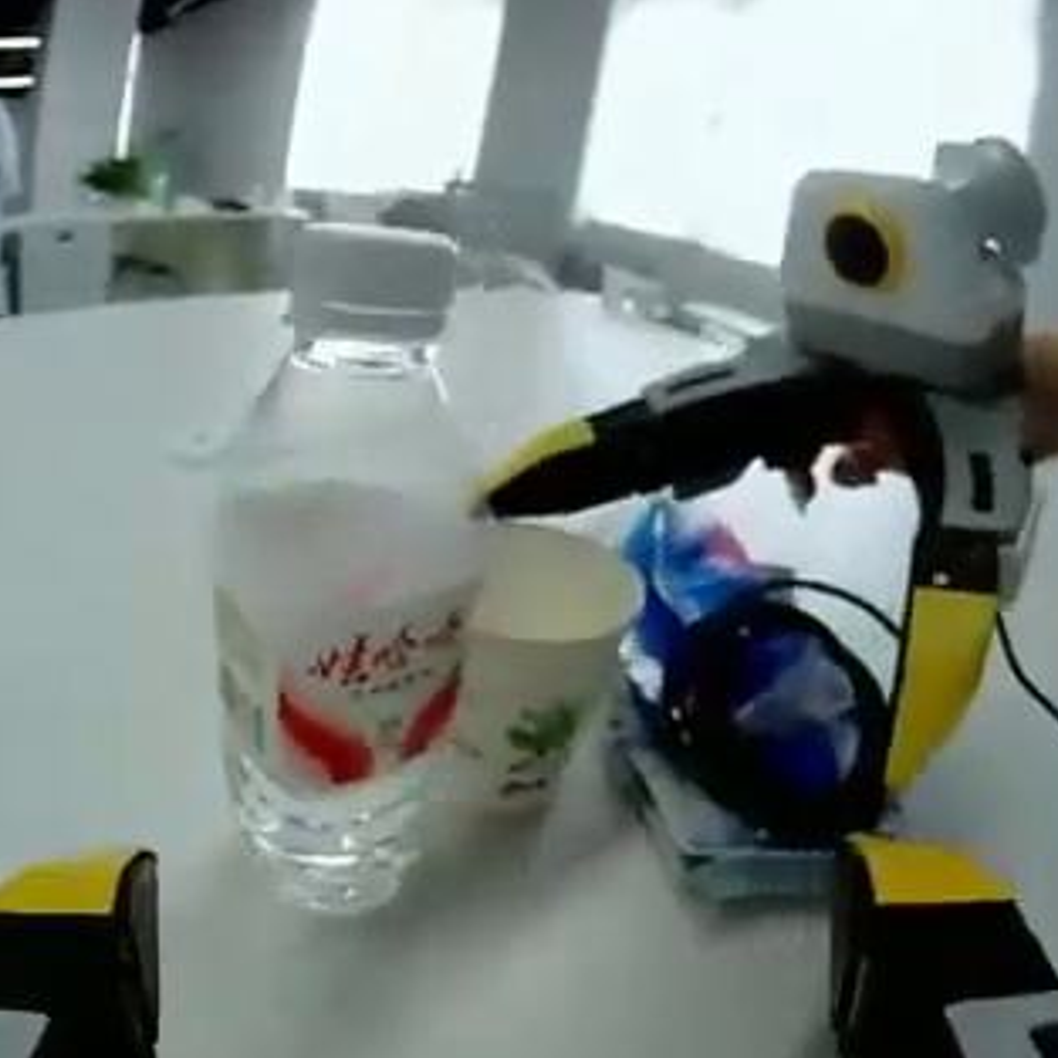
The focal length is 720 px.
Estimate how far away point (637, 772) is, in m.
0.24
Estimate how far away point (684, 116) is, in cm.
235.5
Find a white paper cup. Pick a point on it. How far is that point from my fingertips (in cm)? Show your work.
Where the fingertips would meet: pixel (458, 830), depth ≈ 12.4 cm
White paper cup: pixel (535, 674), depth ≈ 18.8 cm
Ahead = object depth − fingertip depth = 18.8 − 12.4 = 6.4 cm
Right of the fingertips ≈ 1.9 cm
Down from the fingertips ≈ -1.8 cm
Straight-line distance = √(ahead² + right² + down²) = √(6.4² + 1.9² + (-1.8)²) = 6.9 cm
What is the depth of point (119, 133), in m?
4.26
